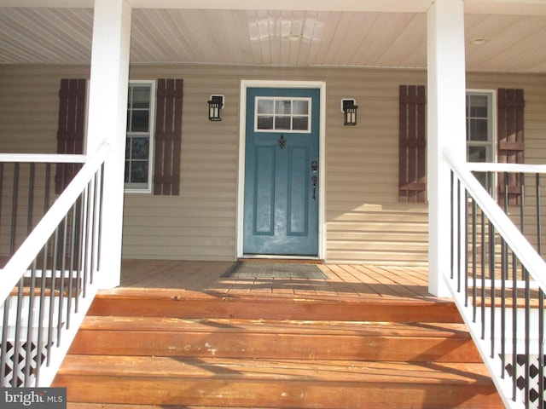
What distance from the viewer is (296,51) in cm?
423

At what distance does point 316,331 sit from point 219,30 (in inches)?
116

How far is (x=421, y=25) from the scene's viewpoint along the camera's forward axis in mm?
3627

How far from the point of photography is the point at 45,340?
2.37 m

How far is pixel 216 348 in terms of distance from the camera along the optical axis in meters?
2.13

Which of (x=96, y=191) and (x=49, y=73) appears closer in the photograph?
(x=96, y=191)

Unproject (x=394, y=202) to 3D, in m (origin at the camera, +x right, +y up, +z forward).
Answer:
(1.39, 0.02, 4.59)

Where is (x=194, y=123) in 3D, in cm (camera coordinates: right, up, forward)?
(-91, 94, 462)

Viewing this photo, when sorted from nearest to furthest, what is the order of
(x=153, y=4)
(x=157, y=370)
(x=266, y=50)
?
1. (x=157, y=370)
2. (x=153, y=4)
3. (x=266, y=50)

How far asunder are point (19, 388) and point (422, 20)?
12.6ft

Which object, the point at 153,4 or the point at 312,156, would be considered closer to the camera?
the point at 153,4

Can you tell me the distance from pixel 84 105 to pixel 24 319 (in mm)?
2980

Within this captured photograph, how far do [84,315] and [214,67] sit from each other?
3244mm

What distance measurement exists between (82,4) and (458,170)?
9.38 feet

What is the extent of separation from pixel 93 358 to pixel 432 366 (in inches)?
69.3

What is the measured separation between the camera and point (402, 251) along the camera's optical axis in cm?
457

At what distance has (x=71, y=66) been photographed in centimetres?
466

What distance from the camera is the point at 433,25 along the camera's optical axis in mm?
2748

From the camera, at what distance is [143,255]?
455 cm

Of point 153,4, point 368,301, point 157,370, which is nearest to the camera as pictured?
point 157,370

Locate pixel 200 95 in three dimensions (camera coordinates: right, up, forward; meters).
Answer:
(-0.84, 1.25, 4.63)

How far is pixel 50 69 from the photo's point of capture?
4660 millimetres
